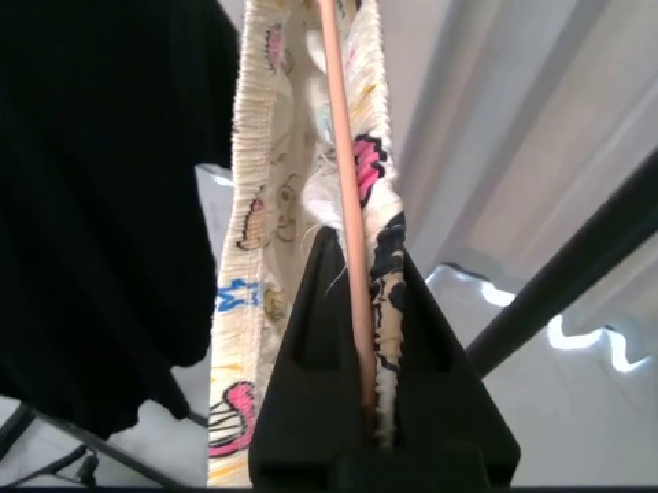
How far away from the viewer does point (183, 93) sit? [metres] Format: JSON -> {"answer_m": 0.451}
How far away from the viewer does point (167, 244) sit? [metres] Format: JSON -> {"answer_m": 0.523}
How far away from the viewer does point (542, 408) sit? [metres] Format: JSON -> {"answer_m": 1.182}
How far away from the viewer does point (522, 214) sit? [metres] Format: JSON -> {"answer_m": 1.131}
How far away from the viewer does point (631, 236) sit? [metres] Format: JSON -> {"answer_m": 0.165}
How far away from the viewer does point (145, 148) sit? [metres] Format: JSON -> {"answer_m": 0.448}
